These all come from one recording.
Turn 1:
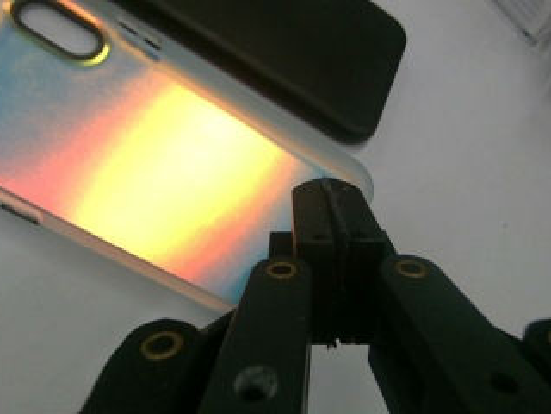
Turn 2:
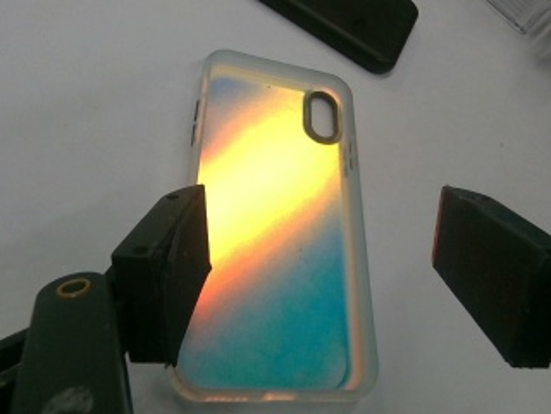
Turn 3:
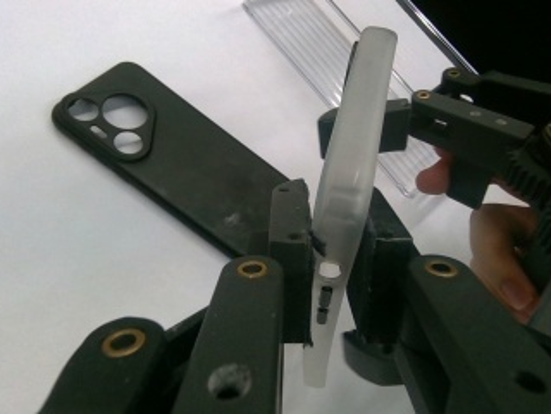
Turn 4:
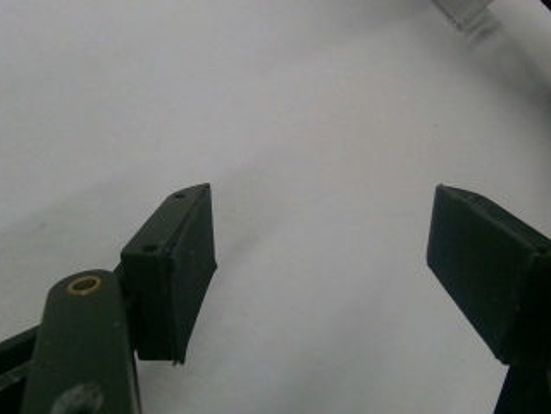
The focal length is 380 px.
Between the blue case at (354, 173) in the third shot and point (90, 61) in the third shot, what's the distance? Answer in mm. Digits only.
267
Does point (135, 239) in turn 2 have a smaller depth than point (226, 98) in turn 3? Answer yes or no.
Yes.
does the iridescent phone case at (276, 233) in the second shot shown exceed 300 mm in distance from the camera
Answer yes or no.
No.
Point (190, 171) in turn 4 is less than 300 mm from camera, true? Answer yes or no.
Yes.
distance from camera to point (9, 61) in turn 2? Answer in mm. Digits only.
152
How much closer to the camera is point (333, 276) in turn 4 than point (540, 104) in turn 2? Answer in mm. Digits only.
91
